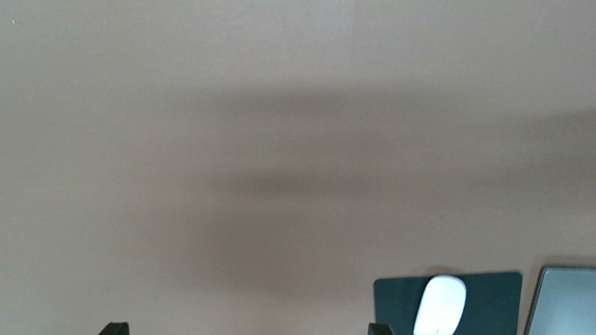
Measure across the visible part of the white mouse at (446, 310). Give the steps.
Real span ≈ 6.0 cm
Endpoints: (420, 302), (461, 315)
Apparent span = √((461 - 420)² + (315 - 302)²) = 43 px
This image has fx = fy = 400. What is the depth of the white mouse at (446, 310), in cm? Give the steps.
Depth = focal length · real span / apparent span = 400 · 6.0 / 43 = 55.8 cm
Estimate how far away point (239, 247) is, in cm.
59.0
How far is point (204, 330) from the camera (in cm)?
65.6
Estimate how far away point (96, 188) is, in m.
0.576
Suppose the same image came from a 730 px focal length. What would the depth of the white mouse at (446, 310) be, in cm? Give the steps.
Depth = focal length · real span / apparent span = 730 · 6.0 / 43 = 101.9 cm
